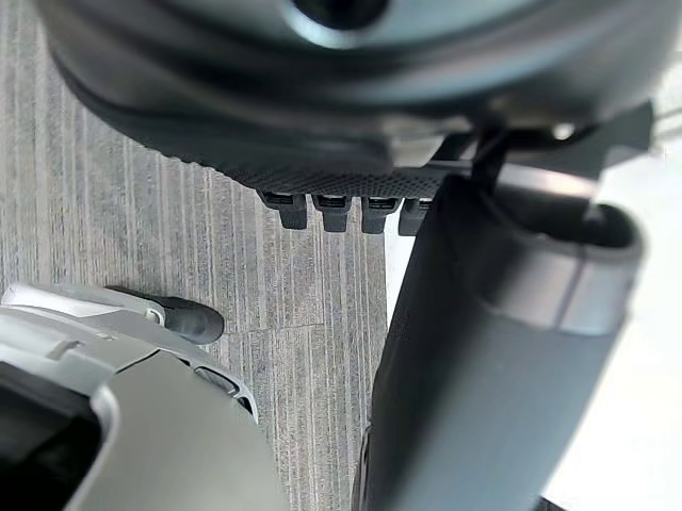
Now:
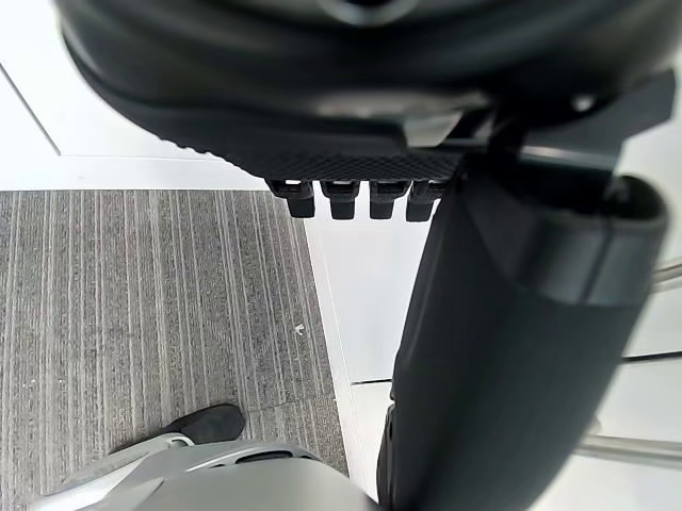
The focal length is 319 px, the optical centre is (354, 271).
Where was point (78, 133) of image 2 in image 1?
out of view
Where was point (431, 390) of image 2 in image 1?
on the gripper
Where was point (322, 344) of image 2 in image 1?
hidden
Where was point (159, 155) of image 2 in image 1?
out of view
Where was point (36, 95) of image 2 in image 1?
out of view
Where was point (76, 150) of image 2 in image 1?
out of view
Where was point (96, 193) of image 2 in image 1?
out of view
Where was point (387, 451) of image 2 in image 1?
on the gripper
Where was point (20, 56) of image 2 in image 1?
out of view
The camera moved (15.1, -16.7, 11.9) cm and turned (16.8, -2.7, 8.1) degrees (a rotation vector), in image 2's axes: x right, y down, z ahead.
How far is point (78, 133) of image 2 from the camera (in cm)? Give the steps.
Match in image 1: out of view, so can't triangulate
Estimated depth ≈ 45.5 cm
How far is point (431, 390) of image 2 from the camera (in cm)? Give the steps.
Match in image 1: it moves with the camera, so can't triangulate
Estimated depth ≈ 6.1 cm
